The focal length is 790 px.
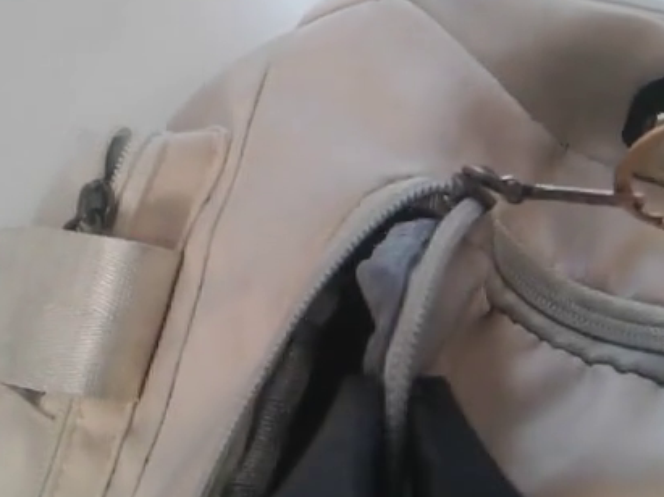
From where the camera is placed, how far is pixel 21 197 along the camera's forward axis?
369 millimetres

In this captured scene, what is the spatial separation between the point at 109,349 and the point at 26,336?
0.077 ft

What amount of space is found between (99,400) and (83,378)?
0.01 metres

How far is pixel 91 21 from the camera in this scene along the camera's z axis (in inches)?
16.36

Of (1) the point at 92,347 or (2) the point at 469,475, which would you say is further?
(1) the point at 92,347

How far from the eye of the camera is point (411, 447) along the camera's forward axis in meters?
0.10

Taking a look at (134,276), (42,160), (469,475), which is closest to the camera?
(469,475)

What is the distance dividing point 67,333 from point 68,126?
209 millimetres

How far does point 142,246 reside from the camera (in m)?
0.20

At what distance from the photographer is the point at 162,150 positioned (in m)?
0.21

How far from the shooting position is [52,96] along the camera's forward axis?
0.40 metres

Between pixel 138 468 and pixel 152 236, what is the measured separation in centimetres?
5.6

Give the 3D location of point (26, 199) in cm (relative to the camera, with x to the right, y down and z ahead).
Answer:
(-13.6, -2.2, 36.8)

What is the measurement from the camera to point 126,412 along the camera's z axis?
200 mm

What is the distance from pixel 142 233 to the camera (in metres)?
0.20

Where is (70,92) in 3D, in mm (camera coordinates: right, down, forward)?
(-126, -76, 394)

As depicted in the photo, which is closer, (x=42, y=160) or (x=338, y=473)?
(x=338, y=473)

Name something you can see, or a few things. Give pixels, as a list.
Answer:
- slider (474,181)
